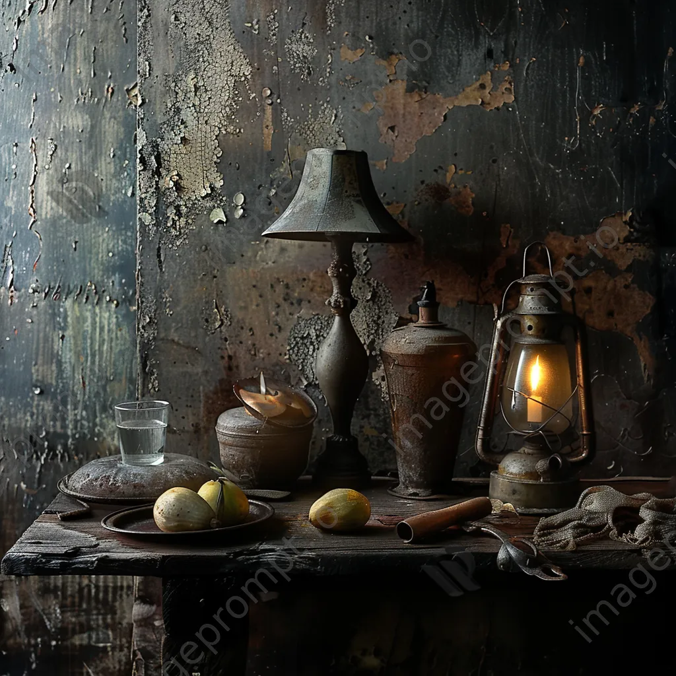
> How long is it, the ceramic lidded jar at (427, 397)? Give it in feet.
Physically, the ceramic lidded jar at (427, 397) is about 0.9ft in length.
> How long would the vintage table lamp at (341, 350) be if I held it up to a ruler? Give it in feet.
At full length, the vintage table lamp at (341, 350) measures close to 1.4ft.
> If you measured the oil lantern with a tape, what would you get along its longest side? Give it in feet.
At its longest, the oil lantern measures roughly 1.1ft.
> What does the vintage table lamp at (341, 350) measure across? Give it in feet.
Width-wise, the vintage table lamp at (341, 350) comes in at 0.6ft.
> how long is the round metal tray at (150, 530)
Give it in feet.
The longest visible dimension of the round metal tray at (150, 530) is 0.6ft.
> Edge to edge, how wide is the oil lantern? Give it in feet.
Edge to edge, the oil lantern spans 0.4ft.
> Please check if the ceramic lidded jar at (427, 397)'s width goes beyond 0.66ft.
no
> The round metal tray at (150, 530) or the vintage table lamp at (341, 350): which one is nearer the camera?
The nearer to the camera, of the round metal tray at (150, 530) and the vintage table lamp at (341, 350), is the round metal tray.
